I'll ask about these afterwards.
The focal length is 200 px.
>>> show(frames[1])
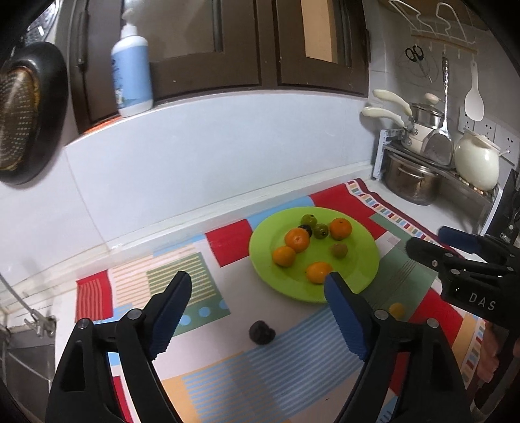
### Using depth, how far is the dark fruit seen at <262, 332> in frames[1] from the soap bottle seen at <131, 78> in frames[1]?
Around 37.4 centimeters

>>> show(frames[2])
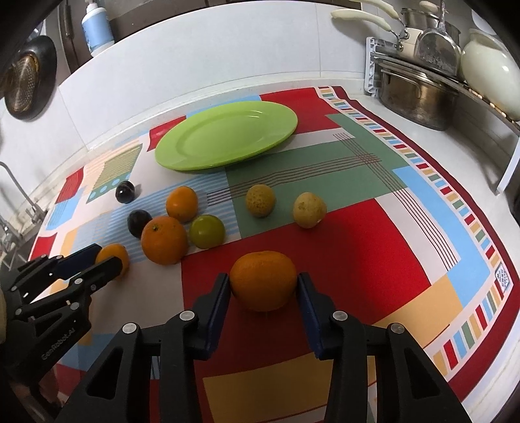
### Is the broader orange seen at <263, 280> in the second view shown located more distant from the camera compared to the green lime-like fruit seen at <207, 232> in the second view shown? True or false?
False

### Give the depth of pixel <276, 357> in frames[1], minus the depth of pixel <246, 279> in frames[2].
8.9 centimeters

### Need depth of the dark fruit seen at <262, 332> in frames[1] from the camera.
Around 20.1 centimeters

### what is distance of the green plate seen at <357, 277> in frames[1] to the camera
Around 26.2 centimeters

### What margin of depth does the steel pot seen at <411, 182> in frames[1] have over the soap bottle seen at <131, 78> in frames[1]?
Around 22.5 centimeters

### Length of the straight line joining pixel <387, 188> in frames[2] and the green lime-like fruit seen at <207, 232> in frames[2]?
Around 18.1 centimeters

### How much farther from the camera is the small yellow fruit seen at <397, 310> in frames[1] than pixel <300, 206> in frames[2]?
5.2 centimeters

